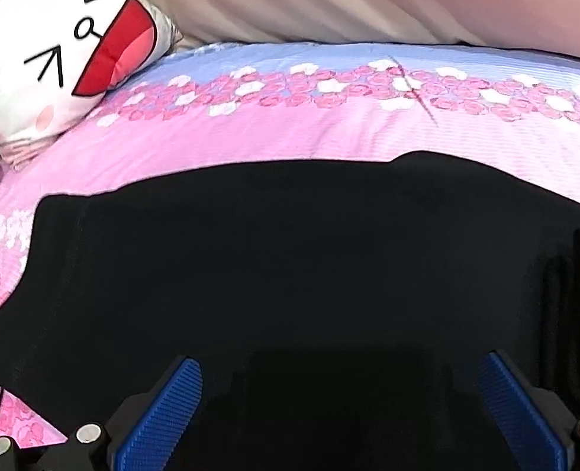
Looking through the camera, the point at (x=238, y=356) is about 17.2 centimeters away.
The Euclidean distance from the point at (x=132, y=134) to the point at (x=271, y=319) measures 34.4 centimeters.
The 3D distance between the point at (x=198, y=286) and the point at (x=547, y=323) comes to 19.3 centimeters.
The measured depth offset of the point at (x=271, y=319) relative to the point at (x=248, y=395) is 2.4 centimeters.
